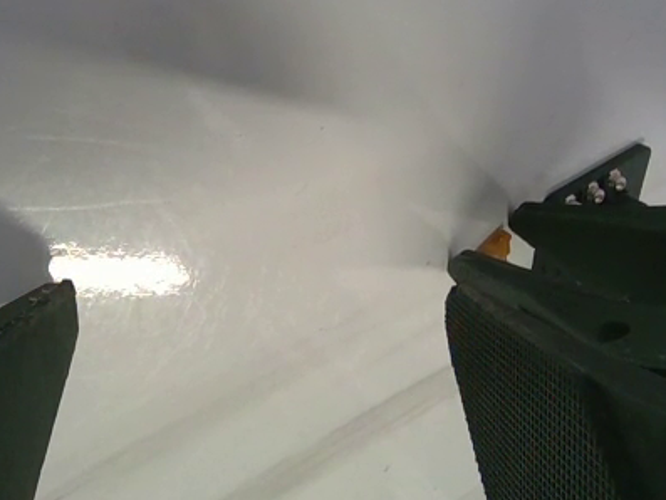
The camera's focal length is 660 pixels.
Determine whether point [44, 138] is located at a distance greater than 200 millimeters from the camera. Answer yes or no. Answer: No
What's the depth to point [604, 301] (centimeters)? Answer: Around 19.5 centimeters
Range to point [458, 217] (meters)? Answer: Around 0.244 meters
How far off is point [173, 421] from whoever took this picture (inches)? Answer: Around 7.8 inches
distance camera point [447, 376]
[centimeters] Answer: Around 29.5 centimeters
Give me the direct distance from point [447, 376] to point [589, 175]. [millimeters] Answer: Around 105 millimeters
